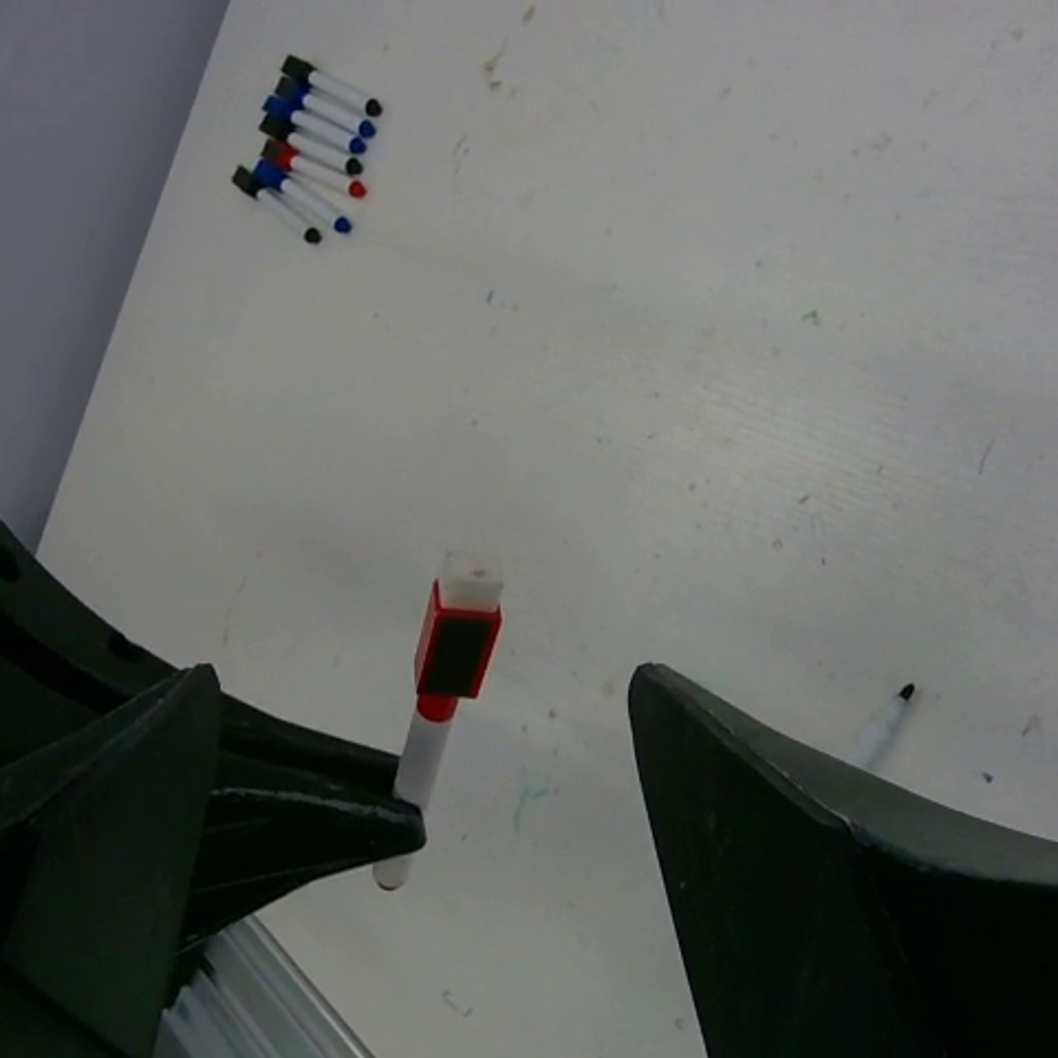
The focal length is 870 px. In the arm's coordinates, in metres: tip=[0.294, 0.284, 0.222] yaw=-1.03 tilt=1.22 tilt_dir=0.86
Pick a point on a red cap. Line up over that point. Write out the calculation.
Red cap: at (459, 640)
Spot straight below the gripper: (812, 696)
Gap right in the picture ≈ -0.007 m
Gap up in the picture ≈ 0.003 m
Picture right, in the arm's axes = (cos(yaw), sin(yaw)) = (cos(-1.03), sin(-1.03)) = (0.515, -0.857)
Picture up, in the arm's axes = (-sin(yaw), cos(yaw)) = (0.857, 0.515)
Move = gap right × picture right + gap up × picture up = -0.007 × (0.515, -0.857) + 0.003 × (0.857, 0.515) = (-0.001, 0.008) m
Goal = tip + move = (0.294, 0.284) + (-0.001, 0.008) = (0.293, 0.292) m
Distance to move = √((-0.001)² + 0.008²) = 0.008 m
Lined up before moving (within 0.02 m)? 0.008 < 0.02, so yes
